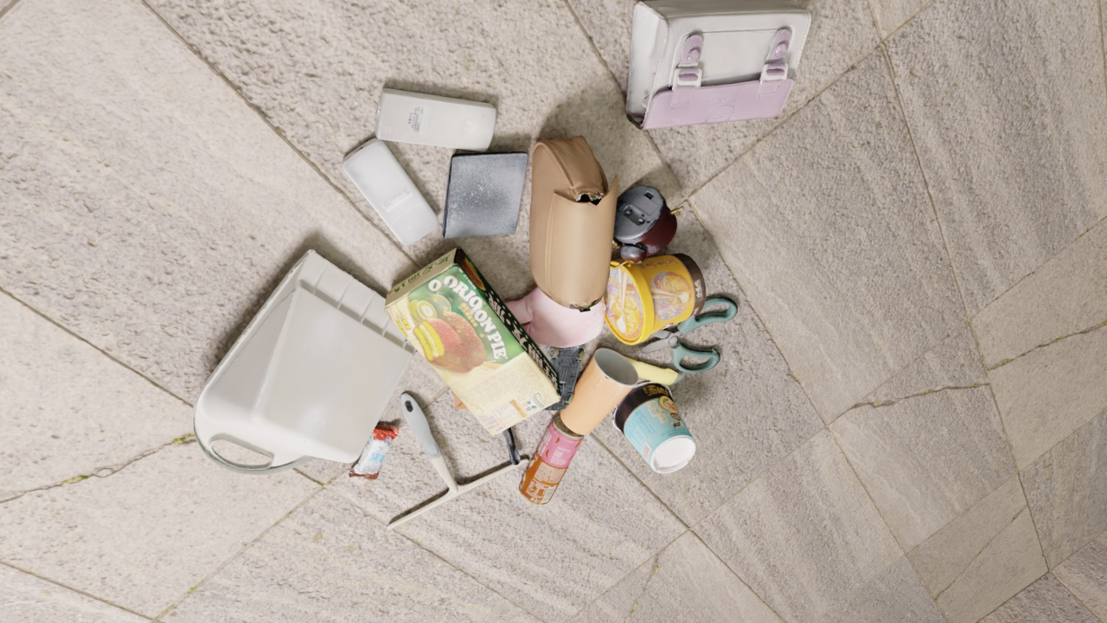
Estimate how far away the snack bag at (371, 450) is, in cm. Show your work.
Endpoints: (389, 423), (362, 477)
Physical span ≈ 8.7 cm
Span in pixels = √((389 − 362)² + (477 − 423)²) = 60 px
Focal length ≈ 790 px
Depth = focal length × physical span ÷ span in pixels = 790 × 8.7 ÷ 60 = 114.5 cm
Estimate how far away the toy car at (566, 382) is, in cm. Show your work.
Endpoints: (551, 346), (555, 411)
Physical span ≈ 9.6 cm
Span in pixels = √((555 − 551)² + (411 − 346)²) = 65 px
Depth = focal length × physical span ÷ span in pixels = 790 × 9.6 ÷ 65 = 116.7 cm
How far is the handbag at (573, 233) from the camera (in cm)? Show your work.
Endpoints: (577, 135), (570, 308)
Physical span ≈ 21.2 cm
Span in pixels = √((577 − 570)² + (308 − 135)²) = 173 px
Depth = focal length × physical span ÷ span in pixels = 790 × 21.2 ÷ 173 = 96.8 cm
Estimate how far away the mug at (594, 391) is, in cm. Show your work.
Endpoints: (621, 354), (576, 434)
Physical span ≈ 14.0 cm
Span in pixels = √((621 − 576)² + (434 − 354)²) = 92 px
Depth = focal length × physical span ÷ span in pixels = 790 × 14.0 ÷ 92 = 120.2 cm
